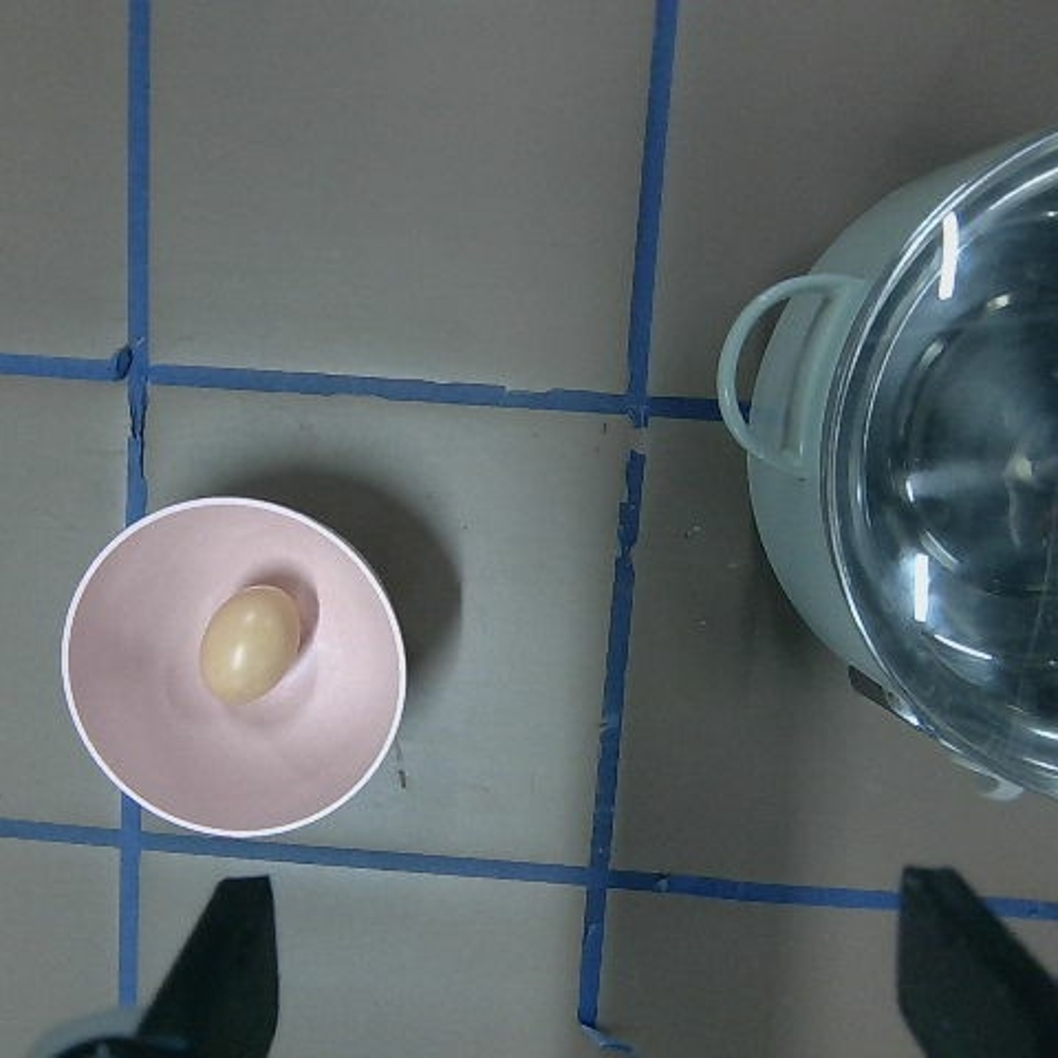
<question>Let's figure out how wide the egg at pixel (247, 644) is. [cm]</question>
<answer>4.5 centimetres</answer>
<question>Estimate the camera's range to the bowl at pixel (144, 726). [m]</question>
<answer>0.472 metres</answer>
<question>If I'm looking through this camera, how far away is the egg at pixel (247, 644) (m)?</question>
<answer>0.476 metres</answer>
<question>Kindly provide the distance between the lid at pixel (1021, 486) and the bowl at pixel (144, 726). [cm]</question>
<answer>40.8 centimetres</answer>
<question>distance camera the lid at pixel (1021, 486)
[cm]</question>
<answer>44.6 centimetres</answer>
